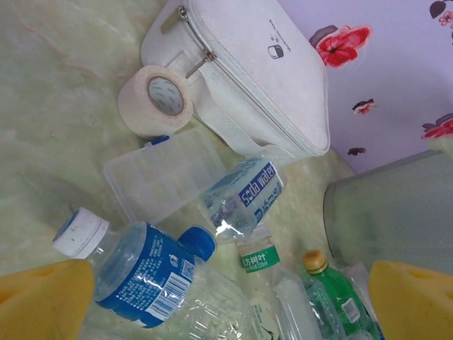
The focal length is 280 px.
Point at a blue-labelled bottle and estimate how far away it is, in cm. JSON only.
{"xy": [153, 280], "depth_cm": 17.8}
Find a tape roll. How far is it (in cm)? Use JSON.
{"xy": [154, 102], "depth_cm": 25.7}
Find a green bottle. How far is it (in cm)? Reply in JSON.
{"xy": [356, 321], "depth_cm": 36.9}
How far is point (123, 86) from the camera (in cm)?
26.4
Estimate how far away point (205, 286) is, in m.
0.21
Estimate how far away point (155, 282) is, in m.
0.18
